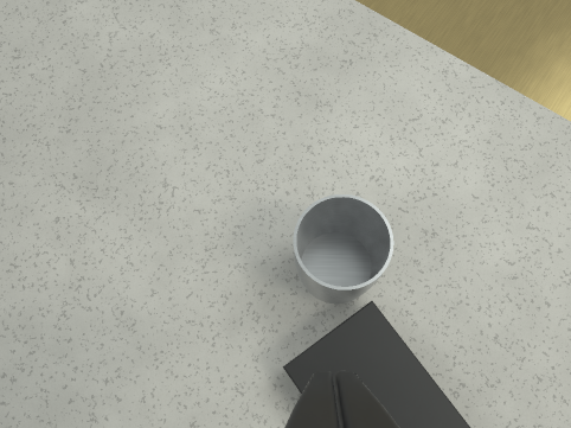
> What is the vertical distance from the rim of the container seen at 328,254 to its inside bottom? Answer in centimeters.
~4.4 cm
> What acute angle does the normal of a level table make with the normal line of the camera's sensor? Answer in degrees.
~21°
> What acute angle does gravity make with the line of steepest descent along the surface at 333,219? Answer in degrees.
~3°
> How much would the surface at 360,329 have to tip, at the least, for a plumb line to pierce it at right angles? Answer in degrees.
~0°
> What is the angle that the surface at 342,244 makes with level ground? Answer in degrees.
~0°
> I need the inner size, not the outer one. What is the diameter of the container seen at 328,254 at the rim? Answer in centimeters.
~4.1 cm
